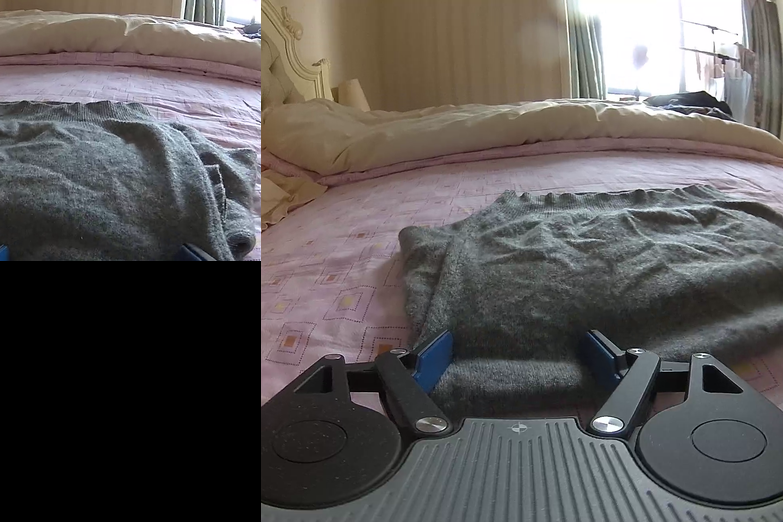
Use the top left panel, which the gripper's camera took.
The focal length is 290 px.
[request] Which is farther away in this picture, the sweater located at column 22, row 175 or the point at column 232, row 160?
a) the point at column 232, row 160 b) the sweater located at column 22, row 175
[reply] a) the point at column 232, row 160
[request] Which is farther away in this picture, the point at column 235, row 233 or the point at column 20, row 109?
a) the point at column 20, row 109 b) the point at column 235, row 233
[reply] a) the point at column 20, row 109
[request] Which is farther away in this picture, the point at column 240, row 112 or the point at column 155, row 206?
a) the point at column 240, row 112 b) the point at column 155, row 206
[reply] a) the point at column 240, row 112
